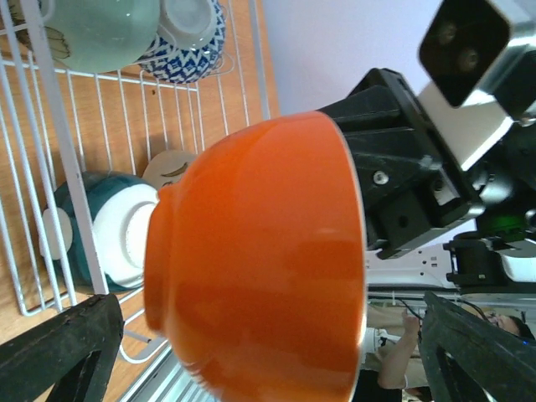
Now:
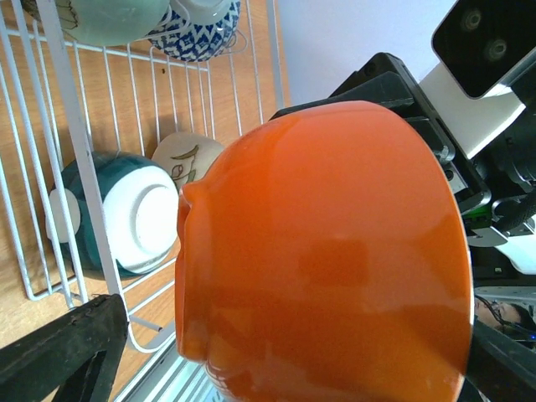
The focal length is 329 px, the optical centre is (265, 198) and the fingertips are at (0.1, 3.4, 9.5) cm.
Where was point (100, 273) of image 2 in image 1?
[91, 288]
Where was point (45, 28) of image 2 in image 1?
[37, 57]
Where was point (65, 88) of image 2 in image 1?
[56, 111]
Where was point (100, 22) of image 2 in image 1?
[91, 51]
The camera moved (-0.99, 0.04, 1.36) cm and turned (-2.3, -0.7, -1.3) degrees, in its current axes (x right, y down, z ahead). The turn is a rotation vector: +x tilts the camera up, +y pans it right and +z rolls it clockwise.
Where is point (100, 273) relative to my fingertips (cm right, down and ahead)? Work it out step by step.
In image 1: (91, 288)
Lens distortion: small
With the camera's turn undone = (91, 288) rotated by (2.3, 0.7, 1.3) degrees = (96, 270)
Disparity in x = 96 - 100 = -4 px, too small to triangulate
Estimated depth ≈ 24.7 cm
Right of the camera = (x - centre x) × depth / focal length = (100 - 265) × 24.7 / 329 = -12.4 cm
Down from the camera = (y - centre y) × depth / focal length = (273 - 198) × 24.7 / 329 = 5.6 cm
From the fingertips = (right, down, depth) - fingertips = (-12.4, 5.6, 24.7) - (0.1, 3.4, 9.5) = (-12.5, 2.2, 15.2) cm
Between the fingers? no
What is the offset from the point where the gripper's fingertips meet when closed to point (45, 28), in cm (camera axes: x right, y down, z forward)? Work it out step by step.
In image 1: (37, 57)
Lens distortion: small
With the camera's turn undone = (37, 57) rotated by (2.3, 0.7, 1.3) degrees = (42, 37)
Disparity in y = 37 - 28 = 9 px, too small to triangulate
Estimated depth ≈ 15.4 cm
Right of the camera = (x - centre x) × depth / focal length = (45 - 265) × 15.4 / 329 = -10.3 cm
Down from the camera = (y - centre y) × depth / focal length = (28 - 198) × 15.4 / 329 = -8.0 cm
From the fingertips = (right, down, depth) - fingertips = (-10.3, -8.0, 15.4) - (0.1, 3.4, 9.5) = (-10.4, -11.4, 5.9) cm
Between the fingers? no
